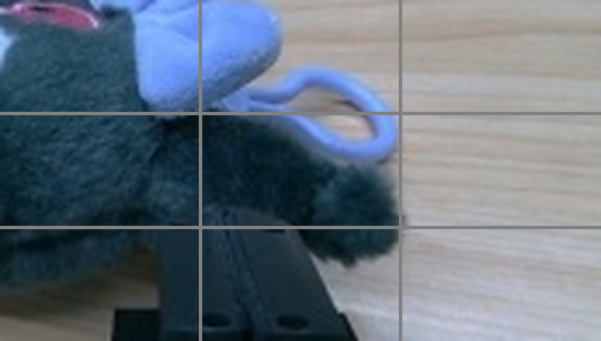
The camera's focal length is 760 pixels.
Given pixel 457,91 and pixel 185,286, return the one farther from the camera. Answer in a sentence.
Between pixel 457,91 and pixel 185,286, the one lying at greater depth is pixel 457,91.
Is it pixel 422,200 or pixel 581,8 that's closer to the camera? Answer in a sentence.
Between pixel 422,200 and pixel 581,8, the one more in the foreground is pixel 422,200.
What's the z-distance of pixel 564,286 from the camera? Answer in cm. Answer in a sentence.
Along the camera's viewing axis, pixel 564,286 is 15.1 centimeters out.
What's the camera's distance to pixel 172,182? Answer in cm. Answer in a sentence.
Pixel 172,182 sits 11.4 centimeters from the camera.
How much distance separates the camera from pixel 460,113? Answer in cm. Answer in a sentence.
Pixel 460,113 has a depth from the camera of 18.1 centimeters.
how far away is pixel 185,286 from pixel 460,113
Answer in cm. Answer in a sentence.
Pixel 460,113 and pixel 185,286 sit about 11.2 centimeters from each other.
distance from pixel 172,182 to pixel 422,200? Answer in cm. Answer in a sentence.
The straight-line distance between pixel 172,182 and pixel 422,200 is 6.6 centimeters.
